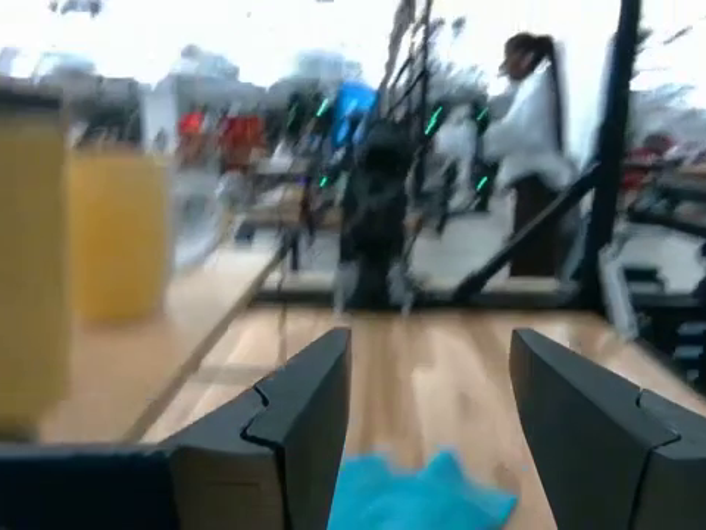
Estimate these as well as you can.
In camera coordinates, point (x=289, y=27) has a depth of 432.1 cm.
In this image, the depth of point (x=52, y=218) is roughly 20.4 cm.
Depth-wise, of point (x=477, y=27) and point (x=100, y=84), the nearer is point (x=477, y=27).
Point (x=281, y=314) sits 76.7 cm from the camera.
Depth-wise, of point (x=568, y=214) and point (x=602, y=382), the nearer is point (x=602, y=382).
